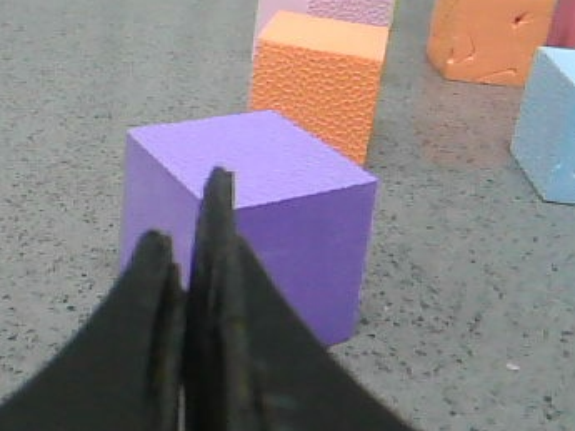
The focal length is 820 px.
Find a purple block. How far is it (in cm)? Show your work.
Location: (305, 200)
Edges: (125, 158), (365, 254)
Span in the image = √((365 - 125)² + (254 - 158)²) = 258 px
Physical span ≈ 8.3 cm
Distance from the camera = focal length × physical span / span in the image = 820 × 8.3 / 258 = 26.4 cm
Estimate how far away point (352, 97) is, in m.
0.380
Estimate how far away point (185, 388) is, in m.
0.103
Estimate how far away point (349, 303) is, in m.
0.267
